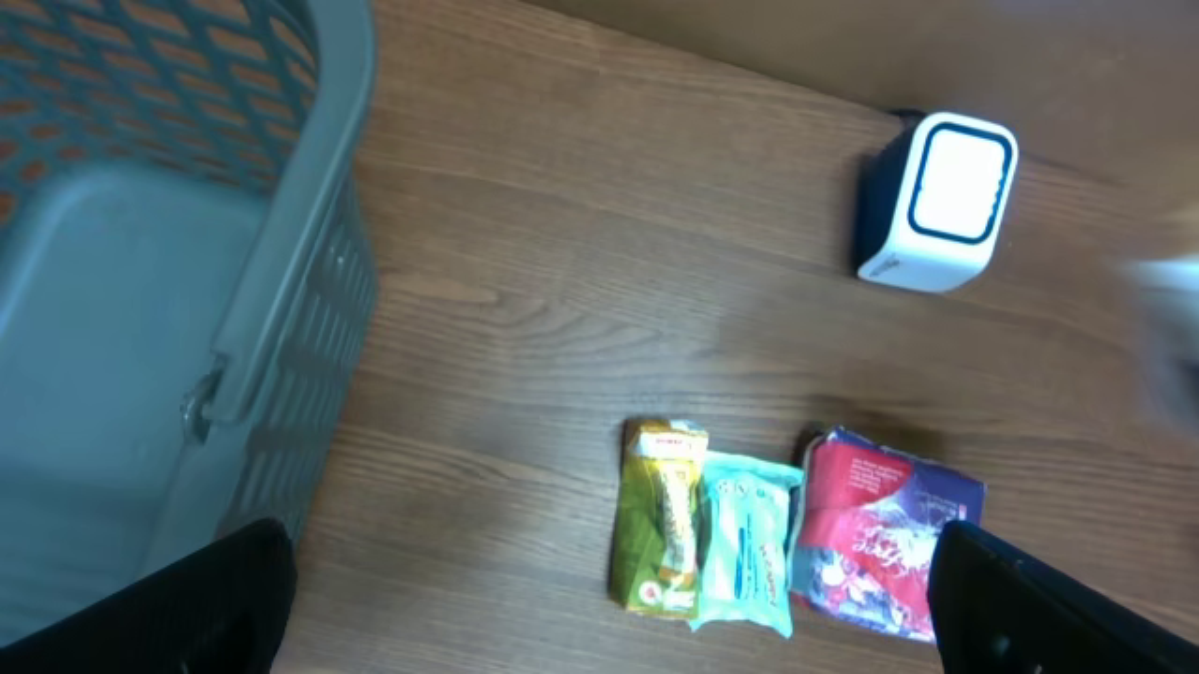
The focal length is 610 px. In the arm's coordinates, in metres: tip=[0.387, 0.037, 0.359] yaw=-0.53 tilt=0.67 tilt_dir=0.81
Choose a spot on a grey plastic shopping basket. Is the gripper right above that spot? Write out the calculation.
Grey plastic shopping basket: pixel (190, 268)
Spot straight below the gripper: (510, 477)
Gap right in the picture ≈ -0.229 m
Gap up in the picture ≈ 0.140 m
Picture right, in the arm's axes = (cos(yaw), sin(yaw)) = (cos(-0.53), sin(-0.53)) = (0.863, -0.506)
Picture up, in the arm's axes = (-sin(yaw), cos(yaw)) = (0.506, 0.863)
Move = gap right × picture right + gap up × picture up = -0.229 × (0.863, -0.506) + 0.140 × (0.506, 0.863) = (-0.127, 0.237) m
Target = tip + move = (0.387, 0.037) + (-0.127, 0.237) = (0.260, 0.274) m
Length of the move = √((-0.127)² + 0.237²) = 0.269 m
Lined up (within 0.02 m)? 0.269 ≥ 0.02, so no
